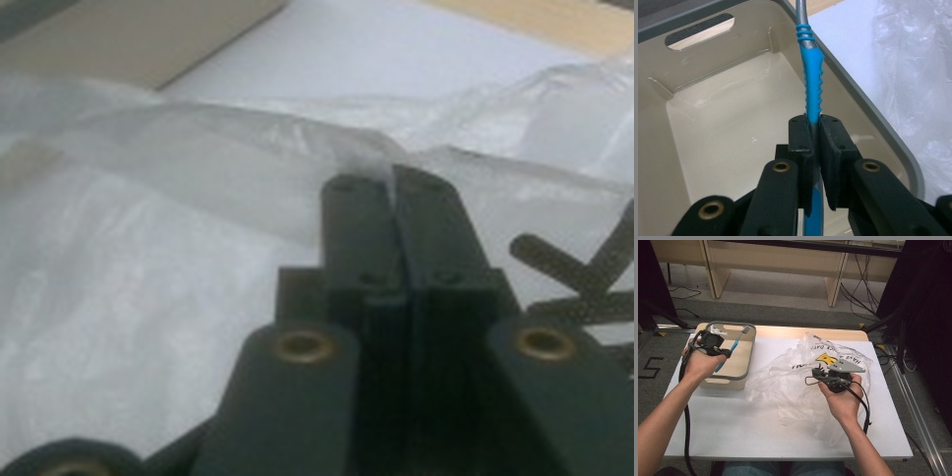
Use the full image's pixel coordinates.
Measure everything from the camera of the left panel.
Q: Depth check: is the plastic bag at <28, 229> in front of pixel <454, 316> from the camera's point of view? True or false?
A: False
Q: Based on this photo, what's the distance between pixel <239, 88> and the plastic bag at <28, 229>? Use cm. Digits only.
A: 13.7
Q: Find the distance between pixel <72, 55> and the camera. Use cm. Digits only.
A: 31.1
Q: distance pixel <454, 316> and pixel <210, 62>
Use cm. Digits only.
A: 33.9
Q: I want to know how far pixel <353, 383> is from the camera. Use cm. Digits only.
A: 6.7
